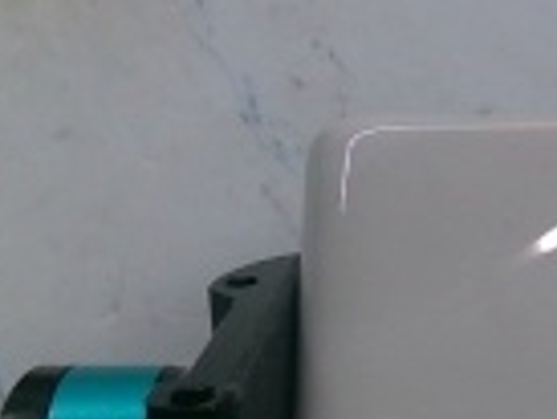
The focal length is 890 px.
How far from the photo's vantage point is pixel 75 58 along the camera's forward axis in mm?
160

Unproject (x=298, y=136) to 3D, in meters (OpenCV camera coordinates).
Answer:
(0.004, -0.011, 0.146)

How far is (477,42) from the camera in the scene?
0.146 m

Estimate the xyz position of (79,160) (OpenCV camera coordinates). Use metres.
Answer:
(-0.031, -0.007, 0.152)

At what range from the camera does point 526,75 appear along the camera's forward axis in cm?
14.2

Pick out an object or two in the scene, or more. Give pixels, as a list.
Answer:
- glossy white plug-in charger (526, 396)

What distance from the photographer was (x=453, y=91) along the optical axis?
5.64 inches

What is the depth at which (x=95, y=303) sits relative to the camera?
0.141 meters

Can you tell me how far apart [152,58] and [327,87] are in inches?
1.18

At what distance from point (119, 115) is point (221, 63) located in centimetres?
1.9

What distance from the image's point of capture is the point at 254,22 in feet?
0.512

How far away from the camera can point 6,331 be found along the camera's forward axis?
142mm

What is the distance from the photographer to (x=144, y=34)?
15.9cm
